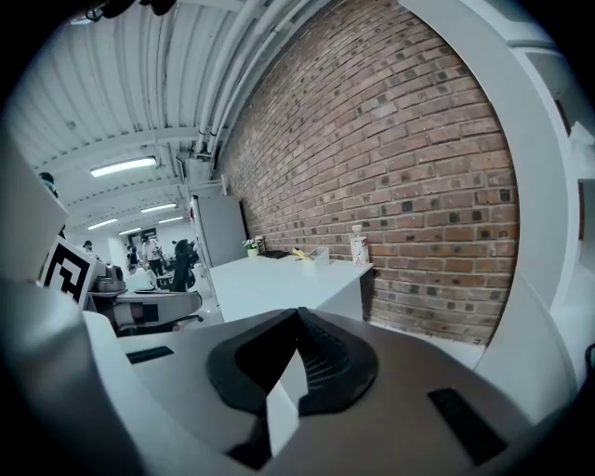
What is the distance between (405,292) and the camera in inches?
20.31

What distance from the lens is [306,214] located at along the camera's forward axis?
896mm

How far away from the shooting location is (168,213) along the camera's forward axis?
10.667 ft

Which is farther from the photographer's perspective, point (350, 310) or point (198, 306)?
point (350, 310)

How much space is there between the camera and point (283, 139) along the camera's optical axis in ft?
2.900

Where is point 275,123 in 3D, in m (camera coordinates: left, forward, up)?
(0.170, 0.891, 0.908)

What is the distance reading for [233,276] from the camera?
82.5 cm

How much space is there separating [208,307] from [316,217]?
221.8 cm

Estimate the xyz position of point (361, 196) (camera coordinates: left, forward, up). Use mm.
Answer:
(-289, 593, 201)

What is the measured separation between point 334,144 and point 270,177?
65.7 centimetres

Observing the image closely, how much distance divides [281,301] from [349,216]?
501 millimetres

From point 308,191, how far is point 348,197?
0.909 feet

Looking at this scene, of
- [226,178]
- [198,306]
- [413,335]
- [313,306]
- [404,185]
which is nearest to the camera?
[198,306]

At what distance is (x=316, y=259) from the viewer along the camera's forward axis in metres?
0.628

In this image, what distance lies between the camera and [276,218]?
1181 millimetres

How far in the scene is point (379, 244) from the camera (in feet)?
1.896

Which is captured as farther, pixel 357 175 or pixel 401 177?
pixel 357 175
